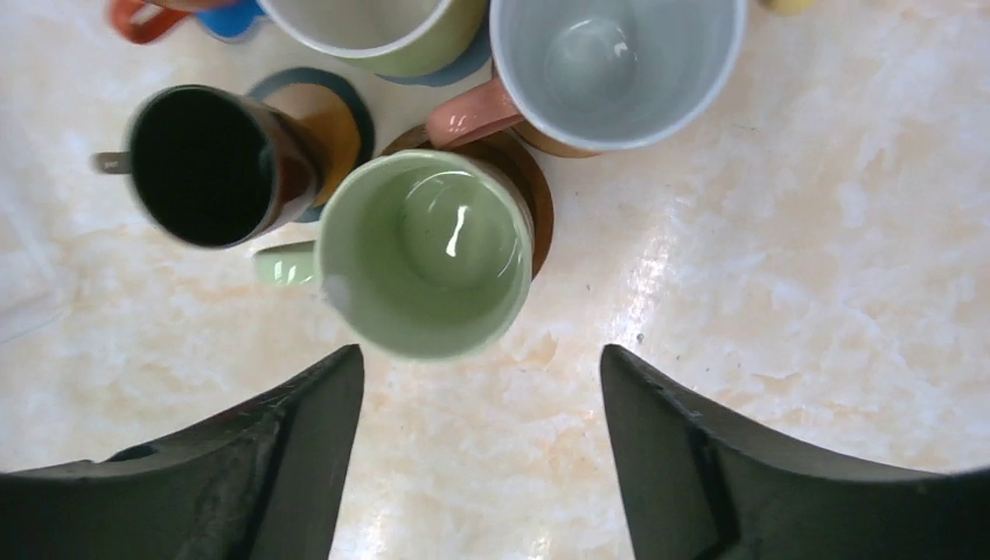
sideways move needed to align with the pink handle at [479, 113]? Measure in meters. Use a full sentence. Measured left/right from the fingertips, the pink handle at [479, 113] sits 0.002 m left.
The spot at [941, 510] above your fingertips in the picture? No.
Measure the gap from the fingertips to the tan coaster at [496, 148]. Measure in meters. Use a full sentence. The tan coaster at [496, 148] is located 0.154 m from the end effector's fingertips.
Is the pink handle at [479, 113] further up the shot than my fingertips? Yes.
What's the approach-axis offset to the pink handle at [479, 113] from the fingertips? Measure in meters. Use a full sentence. The approach-axis offset between the TCP and the pink handle at [479, 113] is 0.093 m.
